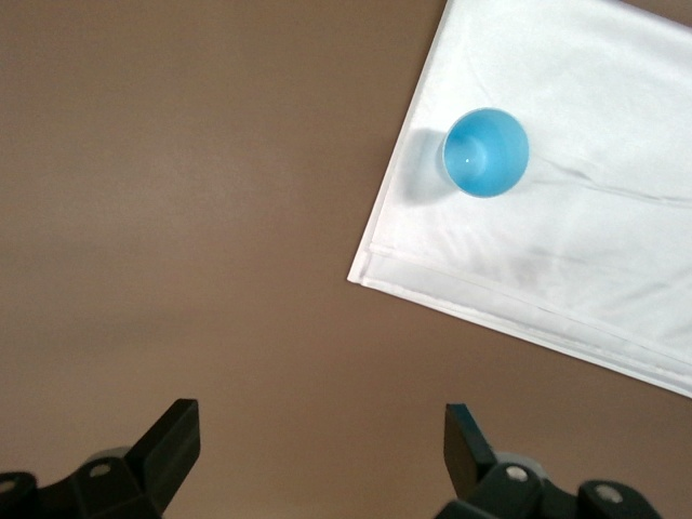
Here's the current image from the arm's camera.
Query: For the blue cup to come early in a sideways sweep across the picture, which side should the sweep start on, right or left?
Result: right
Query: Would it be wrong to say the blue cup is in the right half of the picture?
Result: no
